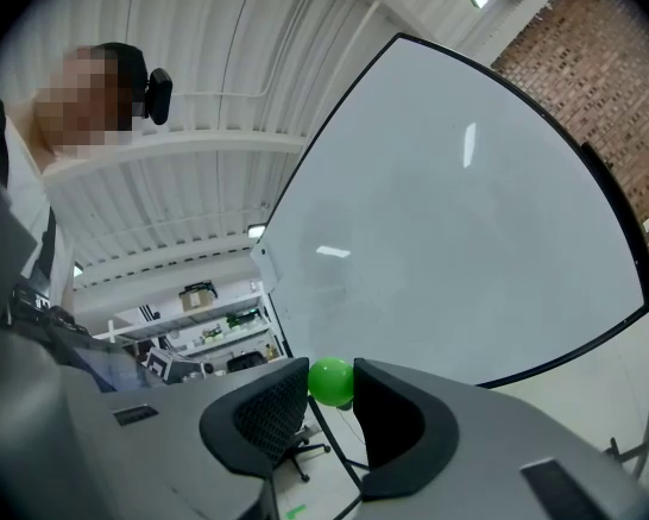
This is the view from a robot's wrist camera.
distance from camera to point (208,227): 239.5 cm
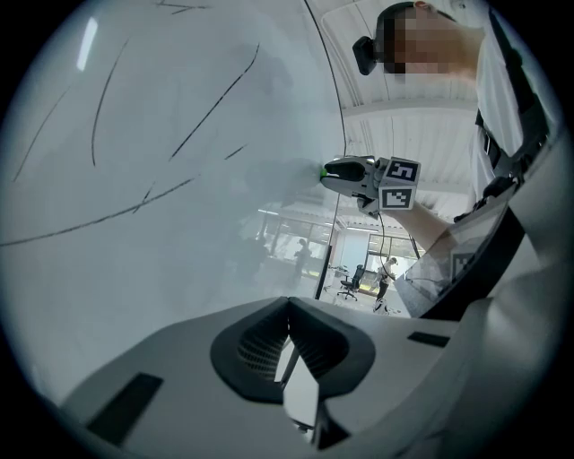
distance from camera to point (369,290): 443.1 cm
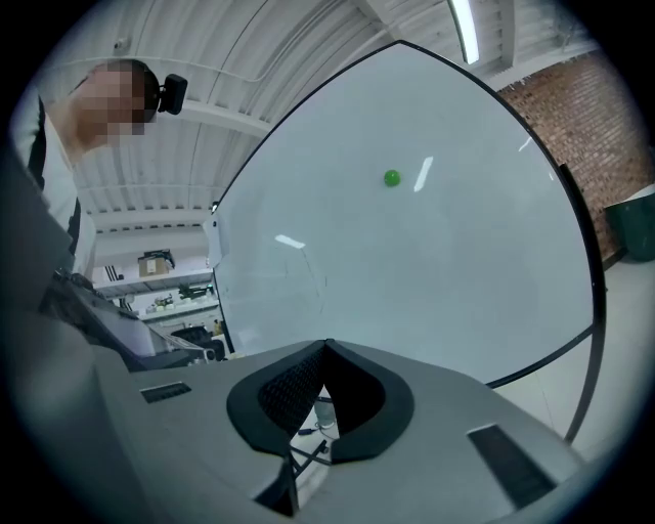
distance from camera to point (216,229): 69.5 cm
